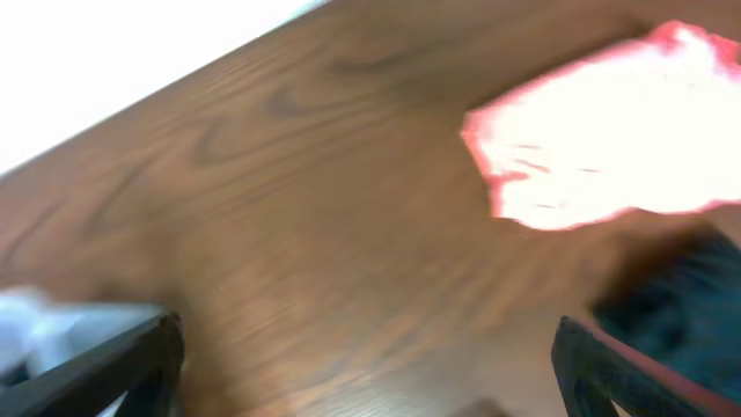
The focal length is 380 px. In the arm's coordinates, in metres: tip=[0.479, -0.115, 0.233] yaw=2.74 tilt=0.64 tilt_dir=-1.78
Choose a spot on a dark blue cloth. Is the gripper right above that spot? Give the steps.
Dark blue cloth: at (683, 302)
Where the gripper would land: (408, 300)
Offset right in the image ≈ 0.205 m
Offset up in the image ≈ 0.001 m
Image right, in the arm's axes = (cos(yaw), sin(yaw)) = (cos(2.74), sin(2.74)) = (-0.920, 0.391)
Image up, in the arm's axes = (-sin(yaw), cos(yaw)) = (-0.391, -0.920)
Move = offset right × image right + offset up × image up = 0.205 × (-0.920, 0.391) + 0.001 × (-0.391, -0.920) = (-0.189, 0.079) m
Target = tip + move = (0.479, -0.115) + (-0.189, 0.079) = (0.290, -0.036) m
Distance to move = √((-0.189)² + 0.079²) = 0.205 m
Lined up (within 0.02 m)? 0.205 ≥ 0.02, so no
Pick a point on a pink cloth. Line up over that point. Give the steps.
Pink cloth: at (602, 144)
Where the gripper would land: (408, 300)
Offset right in the image ≈ 0.157 m
Offset up in the image ≈ 0.123 m
Image right, in the arm's axes = (cos(yaw), sin(yaw)) = (cos(2.74), sin(2.74)) = (-0.920, 0.391)
Image up, in the arm's axes = (-sin(yaw), cos(yaw)) = (-0.391, -0.920)
Move = offset right × image right + offset up × image up = 0.157 × (-0.920, 0.391) + 0.123 × (-0.391, -0.920) = (-0.193, -0.052) m
Target = tip + move = (0.479, -0.115) + (-0.193, -0.052) = (0.286, -0.167) m
Distance to move = √((-0.193)² + (-0.052)²) = 0.200 m
Already lined up (within 0.02 m)? 0.200 ≥ 0.02, so no
